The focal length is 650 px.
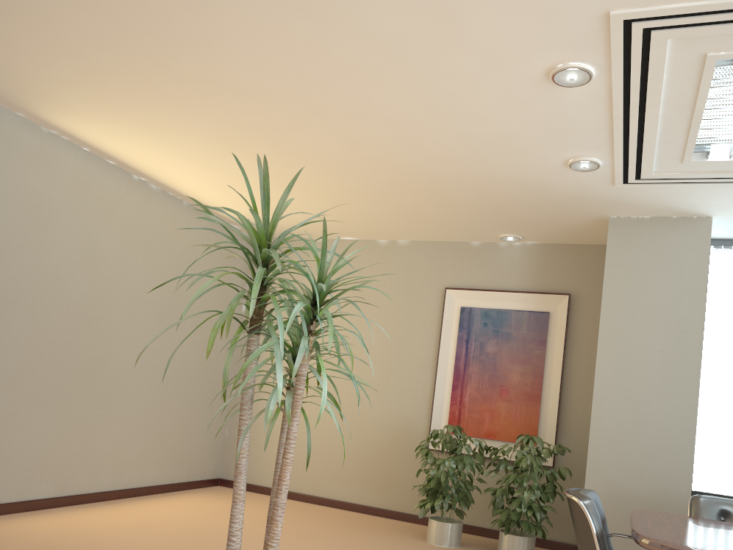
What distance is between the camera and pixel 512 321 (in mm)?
6652

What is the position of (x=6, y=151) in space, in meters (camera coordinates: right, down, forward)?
(-2.68, -0.91, 4.96)

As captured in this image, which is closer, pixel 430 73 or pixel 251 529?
pixel 430 73

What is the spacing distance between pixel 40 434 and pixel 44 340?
2.54 feet

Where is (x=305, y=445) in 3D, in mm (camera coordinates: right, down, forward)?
(-695, 1943, 7227)

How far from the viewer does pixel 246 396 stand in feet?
7.53

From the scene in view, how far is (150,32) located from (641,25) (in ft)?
8.14

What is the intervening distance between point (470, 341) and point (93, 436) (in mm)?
3780

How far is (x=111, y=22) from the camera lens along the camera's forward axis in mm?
3602

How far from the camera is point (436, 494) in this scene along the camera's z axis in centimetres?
586

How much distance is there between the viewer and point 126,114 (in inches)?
189

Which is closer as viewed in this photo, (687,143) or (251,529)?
(687,143)

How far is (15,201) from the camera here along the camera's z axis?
5028mm

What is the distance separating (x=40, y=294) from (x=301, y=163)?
2344mm

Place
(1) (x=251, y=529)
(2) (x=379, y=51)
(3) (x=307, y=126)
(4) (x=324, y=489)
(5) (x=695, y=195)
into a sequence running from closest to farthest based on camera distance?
(2) (x=379, y=51) → (3) (x=307, y=126) → (5) (x=695, y=195) → (1) (x=251, y=529) → (4) (x=324, y=489)

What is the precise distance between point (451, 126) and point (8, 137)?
3.28 meters

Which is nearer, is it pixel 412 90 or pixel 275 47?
pixel 275 47

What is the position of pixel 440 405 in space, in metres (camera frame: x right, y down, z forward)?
(0.78, 1.37, 6.73)

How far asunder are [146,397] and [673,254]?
502cm

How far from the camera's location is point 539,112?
398 cm

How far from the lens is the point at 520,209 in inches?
228

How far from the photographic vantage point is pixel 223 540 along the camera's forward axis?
490 centimetres

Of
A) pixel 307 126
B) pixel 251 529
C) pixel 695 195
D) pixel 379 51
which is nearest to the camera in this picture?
pixel 379 51
